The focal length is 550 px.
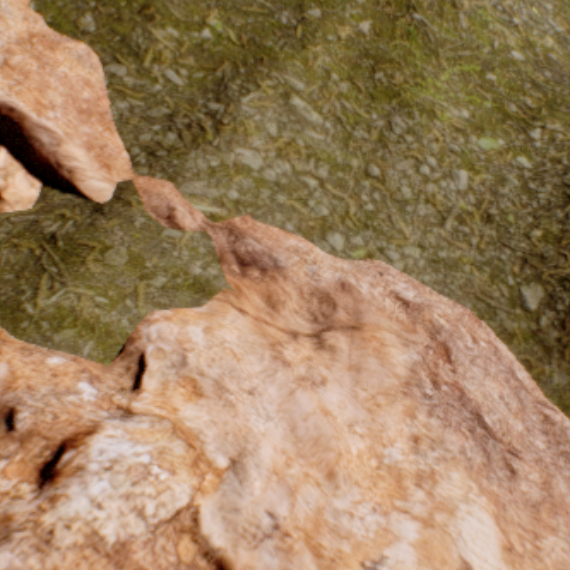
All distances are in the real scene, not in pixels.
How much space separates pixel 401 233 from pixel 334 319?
666 cm

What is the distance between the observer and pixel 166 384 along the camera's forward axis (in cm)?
1924

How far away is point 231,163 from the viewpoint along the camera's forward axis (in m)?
25.8

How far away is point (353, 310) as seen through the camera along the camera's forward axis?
894 inches

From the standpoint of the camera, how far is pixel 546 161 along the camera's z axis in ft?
99.8

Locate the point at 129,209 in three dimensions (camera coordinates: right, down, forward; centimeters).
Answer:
(-619, -312, 2347)

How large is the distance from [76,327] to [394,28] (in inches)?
1051

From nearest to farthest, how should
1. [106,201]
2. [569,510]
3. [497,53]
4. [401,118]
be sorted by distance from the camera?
[569,510]
[106,201]
[401,118]
[497,53]

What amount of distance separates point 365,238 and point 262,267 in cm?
558

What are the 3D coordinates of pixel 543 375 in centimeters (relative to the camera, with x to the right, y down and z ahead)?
(1195, 420, 2400)

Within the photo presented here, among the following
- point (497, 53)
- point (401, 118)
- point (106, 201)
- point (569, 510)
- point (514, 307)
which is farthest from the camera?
point (497, 53)

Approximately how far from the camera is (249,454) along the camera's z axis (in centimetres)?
1782

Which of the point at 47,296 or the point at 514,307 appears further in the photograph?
the point at 514,307

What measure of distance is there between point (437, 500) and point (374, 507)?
2277 mm

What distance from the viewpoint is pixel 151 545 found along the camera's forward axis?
50.2ft

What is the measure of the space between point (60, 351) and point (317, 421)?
29.4 feet

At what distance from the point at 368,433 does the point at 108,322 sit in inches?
397

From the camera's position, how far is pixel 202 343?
67.3 feet

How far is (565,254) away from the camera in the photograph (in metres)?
26.9

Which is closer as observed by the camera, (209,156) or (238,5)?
(209,156)

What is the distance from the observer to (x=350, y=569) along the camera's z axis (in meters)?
15.9

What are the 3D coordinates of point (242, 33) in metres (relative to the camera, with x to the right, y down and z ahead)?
(-2.28, -14.26, 31.09)

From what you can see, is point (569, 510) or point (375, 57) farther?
point (375, 57)
